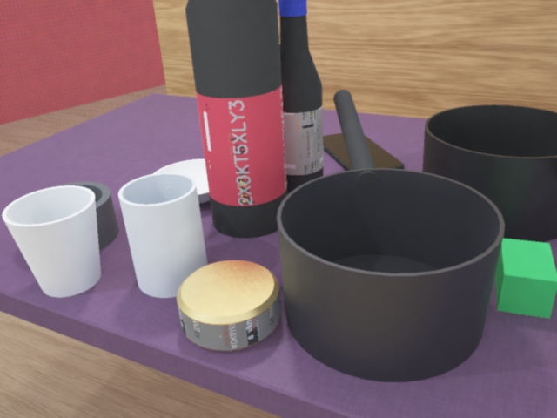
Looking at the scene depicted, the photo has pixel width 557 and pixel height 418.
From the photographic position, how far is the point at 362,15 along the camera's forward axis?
2.986 feet

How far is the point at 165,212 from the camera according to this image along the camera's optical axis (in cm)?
43.3

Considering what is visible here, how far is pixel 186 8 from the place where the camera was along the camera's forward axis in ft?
1.559

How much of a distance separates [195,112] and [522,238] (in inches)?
25.74

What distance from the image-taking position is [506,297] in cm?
42.3

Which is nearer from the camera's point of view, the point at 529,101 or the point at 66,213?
the point at 66,213

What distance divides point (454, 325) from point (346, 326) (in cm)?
7.4

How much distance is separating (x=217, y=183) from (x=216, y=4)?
17.7 centimetres

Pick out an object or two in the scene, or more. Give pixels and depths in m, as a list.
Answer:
- can [229, 305]: 0.401 m
- pot [389, 239]: 0.499 m
- cup [60, 241]: 0.447 m
- block [526, 278]: 0.409 m

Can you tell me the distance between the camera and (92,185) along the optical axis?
586mm

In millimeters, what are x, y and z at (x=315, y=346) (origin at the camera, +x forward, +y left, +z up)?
(386, -28, -103)

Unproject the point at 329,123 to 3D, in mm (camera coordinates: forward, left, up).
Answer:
(885, -88, 148)

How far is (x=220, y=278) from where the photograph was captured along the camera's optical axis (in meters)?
0.434

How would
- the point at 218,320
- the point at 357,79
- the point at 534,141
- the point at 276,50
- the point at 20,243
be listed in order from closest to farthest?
the point at 218,320, the point at 20,243, the point at 276,50, the point at 534,141, the point at 357,79

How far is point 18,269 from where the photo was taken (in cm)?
52.7

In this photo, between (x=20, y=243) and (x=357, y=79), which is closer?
(x=20, y=243)

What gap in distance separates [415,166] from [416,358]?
0.392 metres

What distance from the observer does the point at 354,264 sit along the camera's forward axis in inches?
19.53
